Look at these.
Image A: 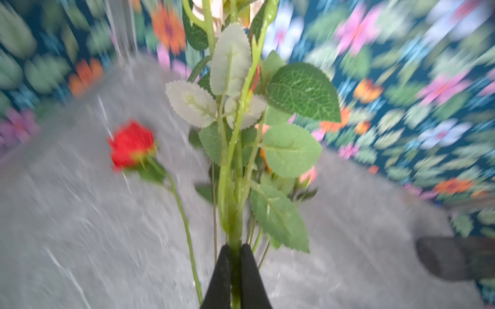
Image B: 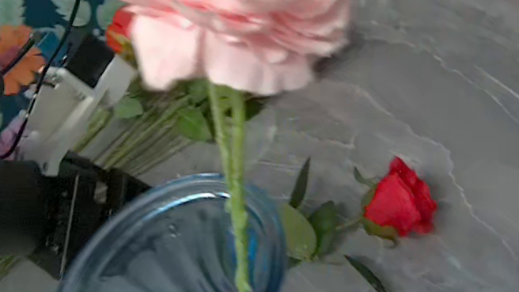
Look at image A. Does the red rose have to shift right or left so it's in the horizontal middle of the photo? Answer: Right
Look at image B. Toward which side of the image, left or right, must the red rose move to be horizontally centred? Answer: Left
